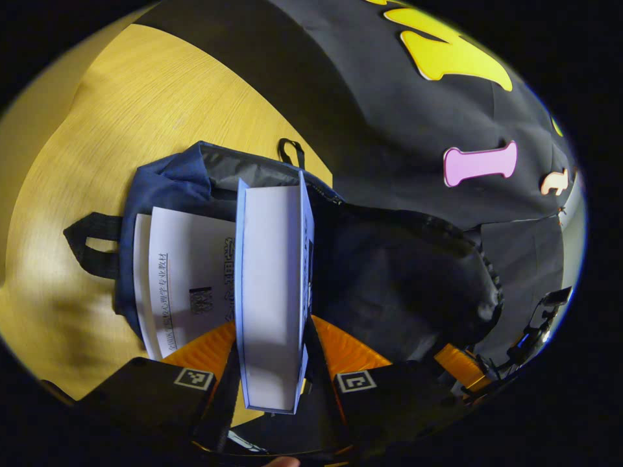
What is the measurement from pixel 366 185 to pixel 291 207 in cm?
59.2

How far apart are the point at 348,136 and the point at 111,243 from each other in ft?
1.628

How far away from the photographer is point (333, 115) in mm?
373

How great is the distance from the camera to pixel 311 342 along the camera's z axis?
0.106 meters

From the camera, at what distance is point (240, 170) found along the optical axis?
8.11 inches

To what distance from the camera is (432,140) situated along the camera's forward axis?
1.230ft

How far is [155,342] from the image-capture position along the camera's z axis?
0.120 meters

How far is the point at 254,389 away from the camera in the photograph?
95mm

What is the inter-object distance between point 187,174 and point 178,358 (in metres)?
0.172

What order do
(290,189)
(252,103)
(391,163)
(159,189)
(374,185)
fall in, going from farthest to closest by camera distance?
(374,185) → (391,163) → (252,103) → (159,189) → (290,189)

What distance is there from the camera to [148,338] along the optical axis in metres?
0.119

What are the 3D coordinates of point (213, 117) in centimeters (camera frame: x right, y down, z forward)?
(-13.4, -19.3, 22.9)

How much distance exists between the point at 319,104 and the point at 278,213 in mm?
379

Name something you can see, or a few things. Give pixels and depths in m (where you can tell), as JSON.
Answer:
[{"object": "open schoolbag", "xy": [390, 272]}, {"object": "pale-blue book", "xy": [270, 292], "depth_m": 0.103}, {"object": "white book", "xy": [183, 272]}]

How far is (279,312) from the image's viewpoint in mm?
102

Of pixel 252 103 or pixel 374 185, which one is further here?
pixel 374 185

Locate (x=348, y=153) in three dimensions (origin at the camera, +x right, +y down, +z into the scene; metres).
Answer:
(0.102, -0.239, 0.502)

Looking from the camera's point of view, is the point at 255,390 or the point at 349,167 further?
the point at 349,167
